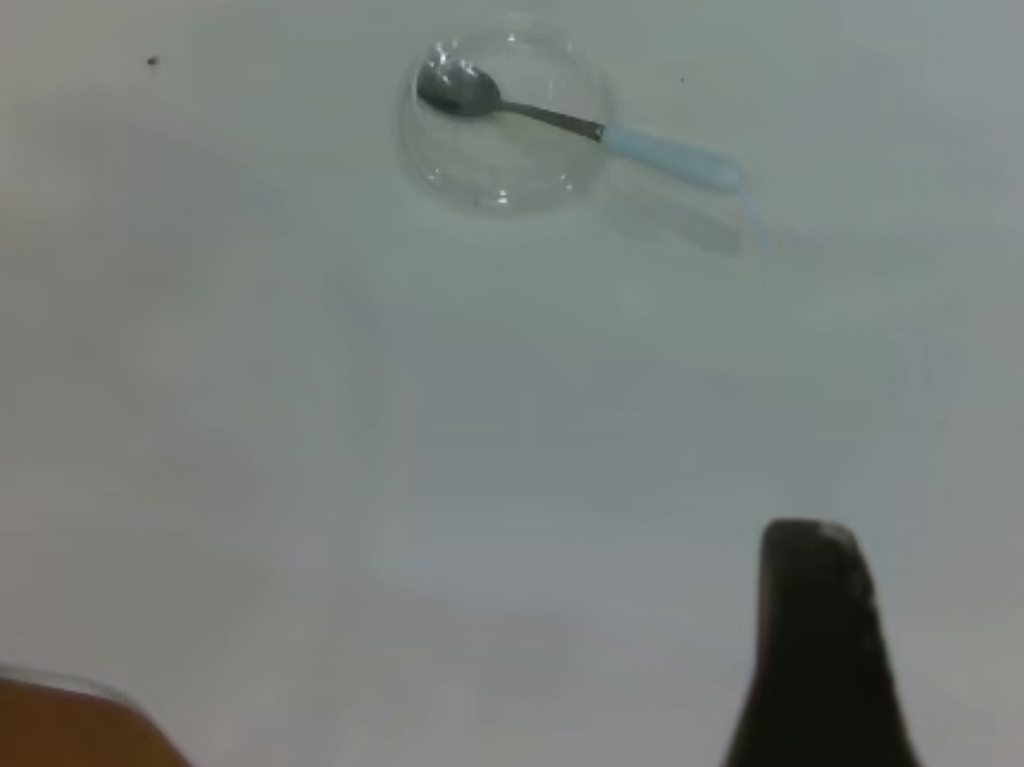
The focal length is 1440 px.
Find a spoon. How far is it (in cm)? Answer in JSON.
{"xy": [456, 86], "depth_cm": 57.6}
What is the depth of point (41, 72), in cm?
58.2
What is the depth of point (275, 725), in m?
0.450
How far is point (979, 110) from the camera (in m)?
0.579
